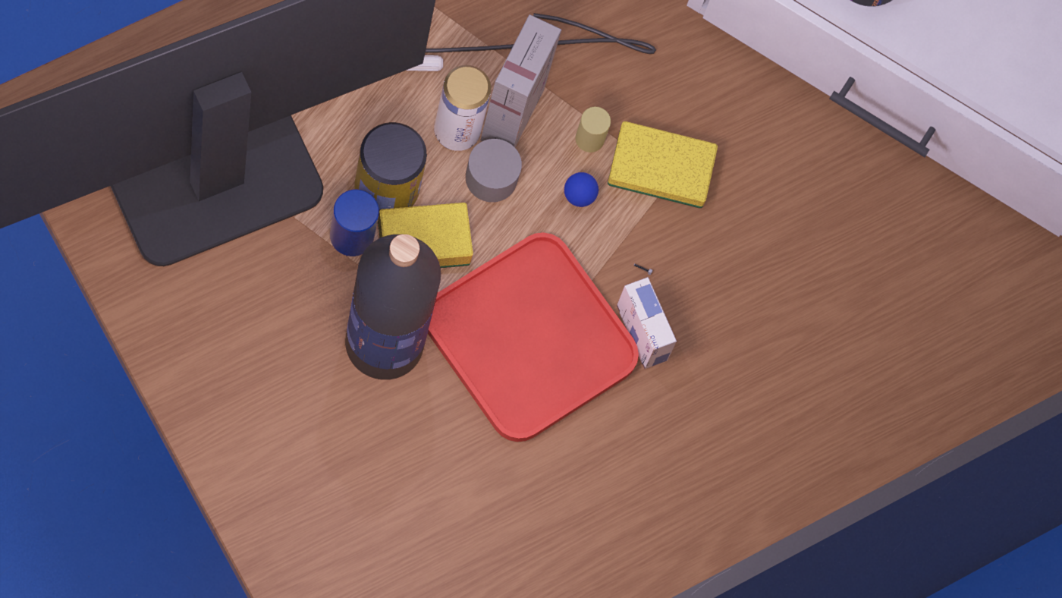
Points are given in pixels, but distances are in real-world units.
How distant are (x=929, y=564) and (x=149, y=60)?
1228 mm

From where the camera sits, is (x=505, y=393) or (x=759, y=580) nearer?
(x=759, y=580)

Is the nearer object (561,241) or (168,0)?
(561,241)

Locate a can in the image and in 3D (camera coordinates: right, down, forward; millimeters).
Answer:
[462,108], at (-76, -210, 3793)

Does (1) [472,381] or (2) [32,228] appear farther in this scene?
(2) [32,228]

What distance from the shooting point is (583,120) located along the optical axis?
3884 mm

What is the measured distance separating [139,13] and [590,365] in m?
1.049

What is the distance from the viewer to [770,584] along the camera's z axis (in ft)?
11.753

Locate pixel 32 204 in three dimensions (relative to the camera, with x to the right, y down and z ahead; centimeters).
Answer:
(-53.7, -10.2, 370.7)

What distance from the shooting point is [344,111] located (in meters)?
3.918

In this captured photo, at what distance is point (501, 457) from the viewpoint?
380.7cm

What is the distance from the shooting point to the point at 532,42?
3777mm

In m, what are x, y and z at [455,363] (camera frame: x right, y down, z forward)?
(-0.084, 0.072, 3.819)

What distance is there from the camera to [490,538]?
3.776 meters

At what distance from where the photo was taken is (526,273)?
12.712ft

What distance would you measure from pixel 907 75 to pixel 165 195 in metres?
0.838

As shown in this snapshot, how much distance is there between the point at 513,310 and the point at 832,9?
48.9cm

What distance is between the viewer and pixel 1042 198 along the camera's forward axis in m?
3.886
